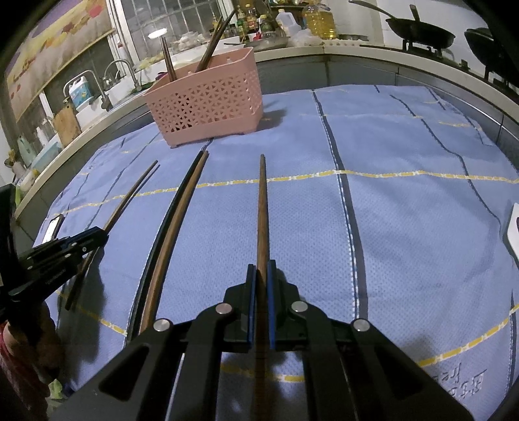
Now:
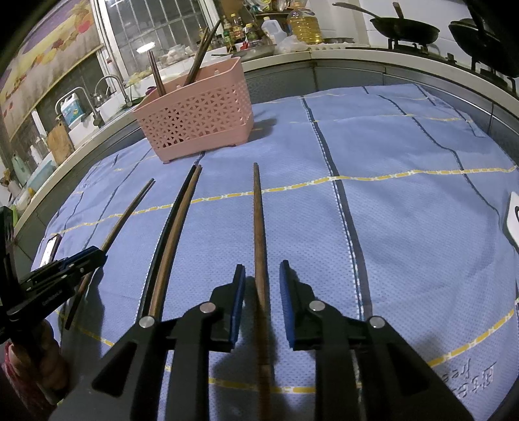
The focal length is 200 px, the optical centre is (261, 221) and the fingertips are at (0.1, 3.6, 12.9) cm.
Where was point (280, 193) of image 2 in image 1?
[285, 182]
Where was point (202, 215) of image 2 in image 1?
[207, 198]
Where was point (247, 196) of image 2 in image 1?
[252, 184]
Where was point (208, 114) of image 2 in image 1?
[218, 101]
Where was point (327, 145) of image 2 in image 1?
[334, 139]
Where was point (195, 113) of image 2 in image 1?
[205, 100]
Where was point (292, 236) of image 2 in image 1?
[294, 224]
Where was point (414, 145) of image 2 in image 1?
[421, 146]
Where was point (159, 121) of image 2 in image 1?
[169, 106]
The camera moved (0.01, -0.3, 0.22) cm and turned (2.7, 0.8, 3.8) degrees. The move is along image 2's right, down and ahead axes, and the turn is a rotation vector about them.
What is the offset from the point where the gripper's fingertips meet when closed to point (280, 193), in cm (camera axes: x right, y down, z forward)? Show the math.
In image 1: (285, 182)
Lens distortion: small
With the camera's turn undone = (285, 182) rotated by (-2.7, -0.8, -3.8) degrees = (280, 190)
Parallax in y = 190 - 193 = -3 px, too small to triangulate
Depth ≈ 17.5 cm
Right of the camera = (x - centre x) * depth / focal length = (280 - 261) * 17.5 / 200 = 1.7 cm
Down from the camera = (y - centre y) * depth / focal length = (193 - 221) * 17.5 / 200 = -2.5 cm
Offset = (right, down, depth) - fingertips = (1.7, -2.5, 17.5) - (0.1, 3.6, 12.9) = (1.6, -6.1, 4.6) cm
Would closing now pinch that exact spot? no
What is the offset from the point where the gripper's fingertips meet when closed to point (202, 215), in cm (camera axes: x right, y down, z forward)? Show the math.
In image 1: (207, 198)
Lens distortion: small
With the camera's turn undone = (207, 198) rotated by (-2.7, -0.8, -3.8) degrees = (203, 211)
Parallax in y = 211 - 215 = -4 px, too small to triangulate
Depth ≈ 18.3 cm
Right of the camera = (x - centre x) * depth / focal length = (202 - 261) * 18.3 / 200 = -5.4 cm
Down from the camera = (y - centre y) * depth / focal length = (215 - 221) * 18.3 / 200 = -0.5 cm
Offset = (right, down, depth) - fingertips = (-5.4, -0.5, 18.3) - (0.1, 3.6, 12.9) = (-5.5, -4.1, 5.4) cm
Would closing now pinch that exact spot? no
